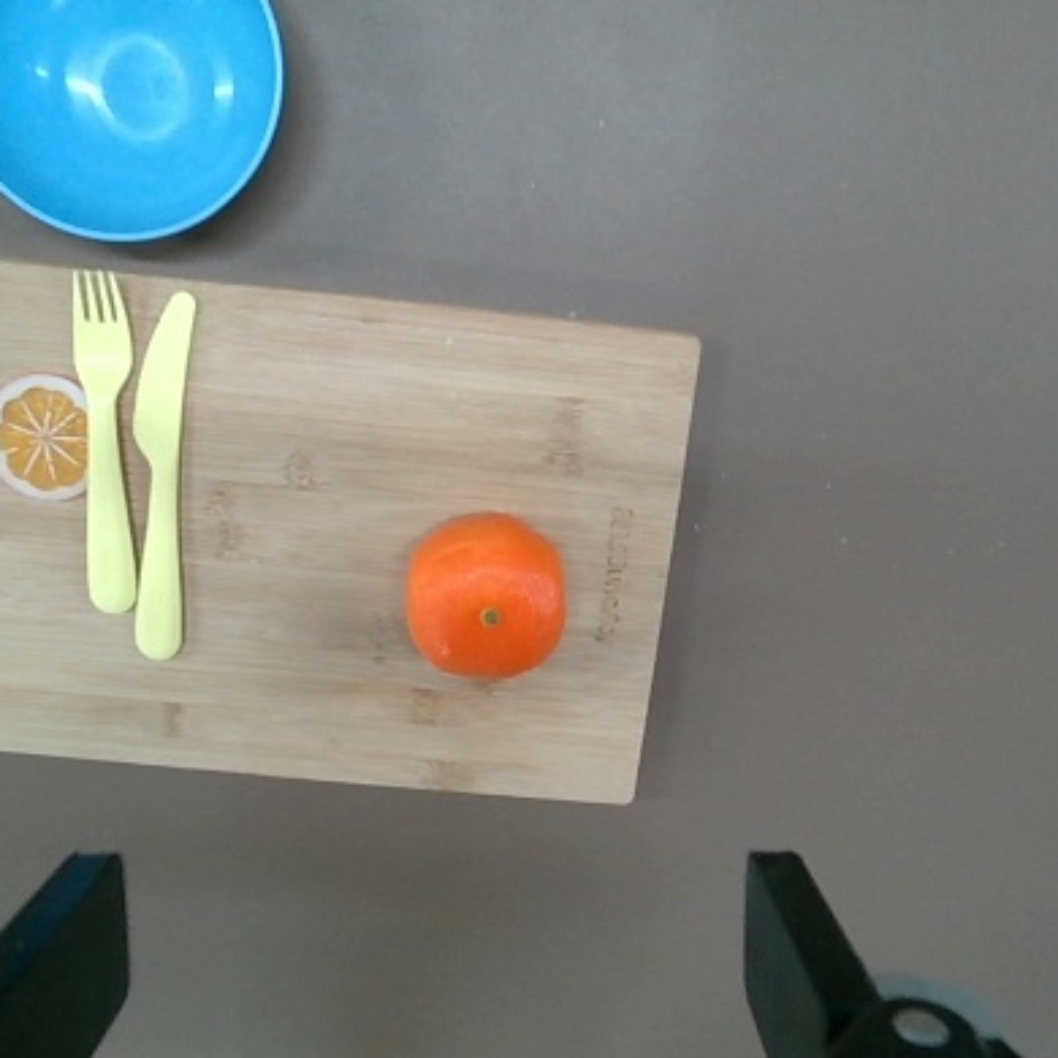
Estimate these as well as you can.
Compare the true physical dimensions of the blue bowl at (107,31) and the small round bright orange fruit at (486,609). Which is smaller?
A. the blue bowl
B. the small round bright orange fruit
B.
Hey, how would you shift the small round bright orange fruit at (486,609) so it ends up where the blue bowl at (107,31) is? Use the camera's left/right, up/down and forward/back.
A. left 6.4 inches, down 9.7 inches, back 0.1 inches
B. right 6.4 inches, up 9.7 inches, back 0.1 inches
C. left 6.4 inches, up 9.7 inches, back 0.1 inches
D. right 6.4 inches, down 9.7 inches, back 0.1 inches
C.
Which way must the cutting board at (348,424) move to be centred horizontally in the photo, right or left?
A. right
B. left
A.
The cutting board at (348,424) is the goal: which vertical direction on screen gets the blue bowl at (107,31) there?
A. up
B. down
B.
